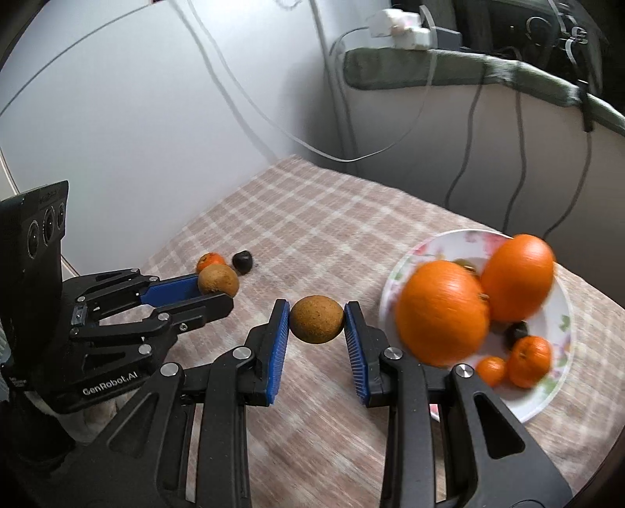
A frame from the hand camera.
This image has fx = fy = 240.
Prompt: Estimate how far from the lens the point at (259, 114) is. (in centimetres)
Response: 38.3 centimetres

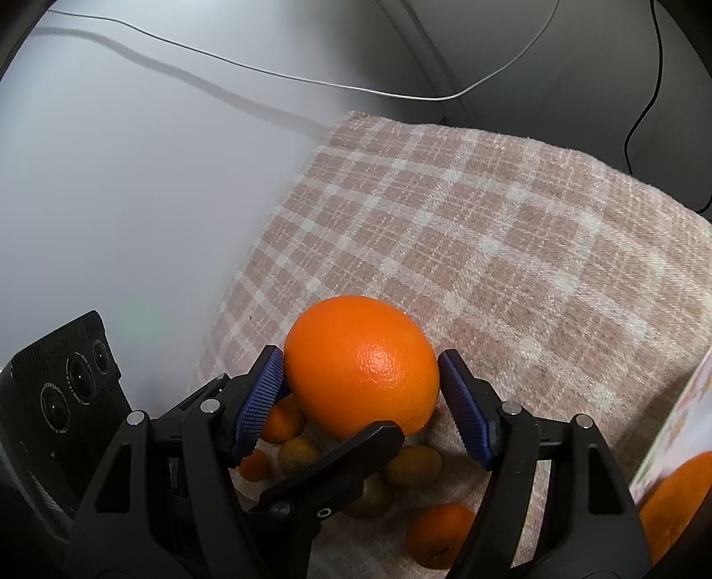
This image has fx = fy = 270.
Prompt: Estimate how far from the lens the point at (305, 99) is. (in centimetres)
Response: 23.6 centimetres

